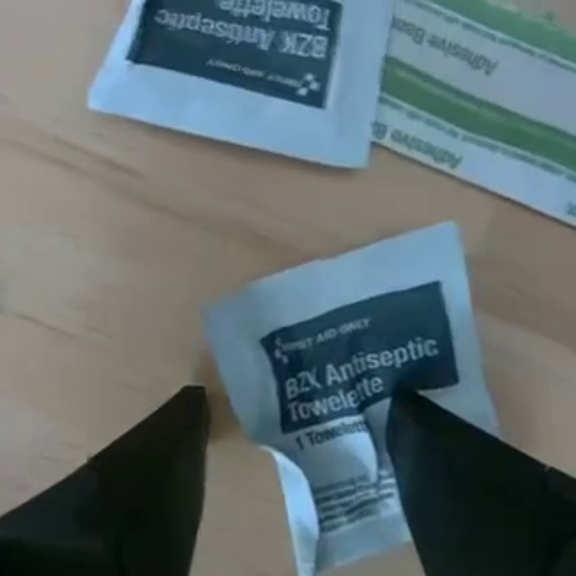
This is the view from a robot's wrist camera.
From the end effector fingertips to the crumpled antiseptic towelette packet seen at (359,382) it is 0.012m.
